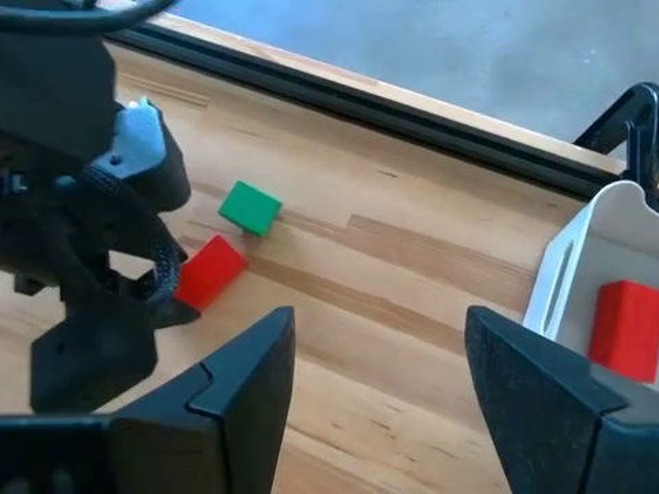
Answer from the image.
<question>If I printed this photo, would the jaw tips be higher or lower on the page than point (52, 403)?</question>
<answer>Higher</answer>
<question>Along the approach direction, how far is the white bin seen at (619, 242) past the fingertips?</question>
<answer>21.0 centimetres</answer>
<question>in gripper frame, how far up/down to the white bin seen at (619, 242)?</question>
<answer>5.4 centimetres down</answer>
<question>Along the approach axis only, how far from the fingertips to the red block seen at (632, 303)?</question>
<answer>16.5 centimetres</answer>
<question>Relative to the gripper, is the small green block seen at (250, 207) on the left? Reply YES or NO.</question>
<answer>YES</answer>
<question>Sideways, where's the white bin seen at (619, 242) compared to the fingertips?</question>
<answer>19.3 centimetres to the right</answer>
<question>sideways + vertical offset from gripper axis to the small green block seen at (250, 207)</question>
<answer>7.9 centimetres to the left, 3.1 centimetres down</answer>
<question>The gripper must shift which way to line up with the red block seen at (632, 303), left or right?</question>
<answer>Right</answer>
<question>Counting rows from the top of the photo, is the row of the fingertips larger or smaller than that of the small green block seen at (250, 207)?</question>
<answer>Larger</answer>
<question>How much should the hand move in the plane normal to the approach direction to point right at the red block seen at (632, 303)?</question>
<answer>18.1 centimetres to the right, 8.1 centimetres down</answer>
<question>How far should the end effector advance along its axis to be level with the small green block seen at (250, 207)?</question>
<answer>22.1 centimetres</answer>
